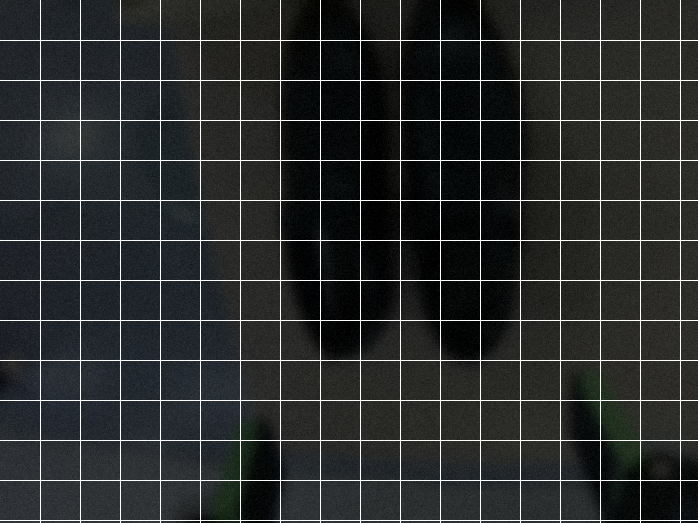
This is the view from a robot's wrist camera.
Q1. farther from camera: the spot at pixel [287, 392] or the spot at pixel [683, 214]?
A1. The spot at pixel [287, 392] is more distant.

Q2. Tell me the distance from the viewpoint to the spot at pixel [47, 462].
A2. I'd say 221.3 centimetres.

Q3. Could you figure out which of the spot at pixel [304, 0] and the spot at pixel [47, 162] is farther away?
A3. Probably the spot at pixel [47, 162].

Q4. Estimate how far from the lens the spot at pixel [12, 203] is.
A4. 173.7 centimetres from the camera.

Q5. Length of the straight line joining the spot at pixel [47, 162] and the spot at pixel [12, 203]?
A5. Close to 27.5 centimetres.

